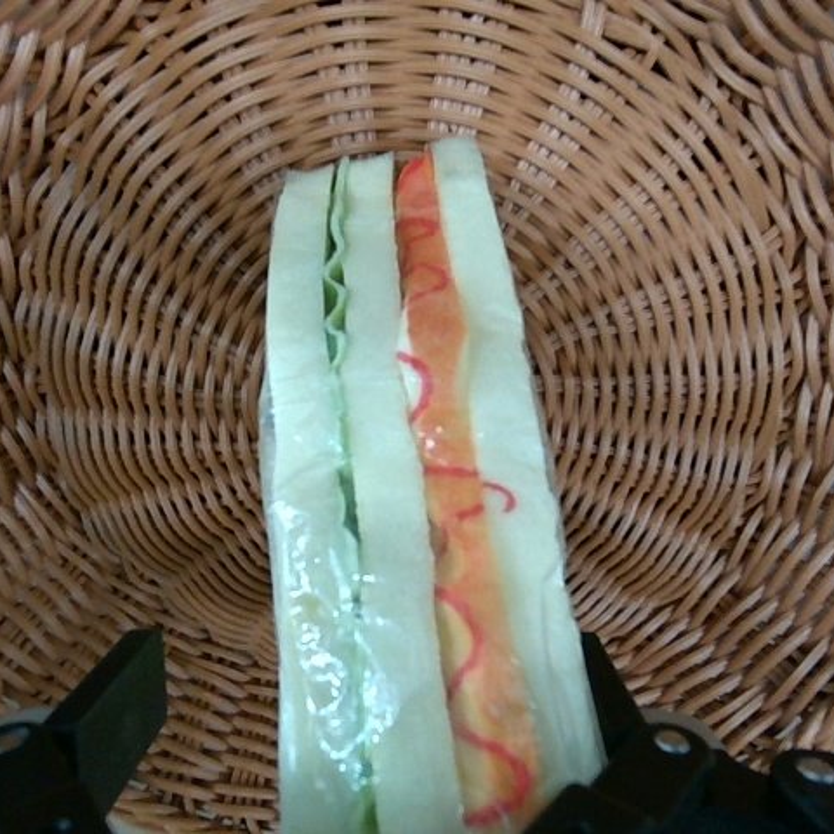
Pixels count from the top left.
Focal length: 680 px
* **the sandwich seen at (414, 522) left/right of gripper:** right
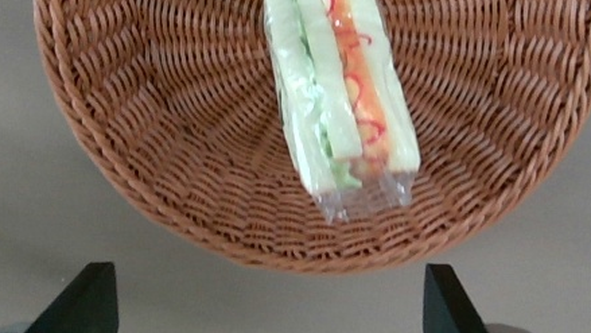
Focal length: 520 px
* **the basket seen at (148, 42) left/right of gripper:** left
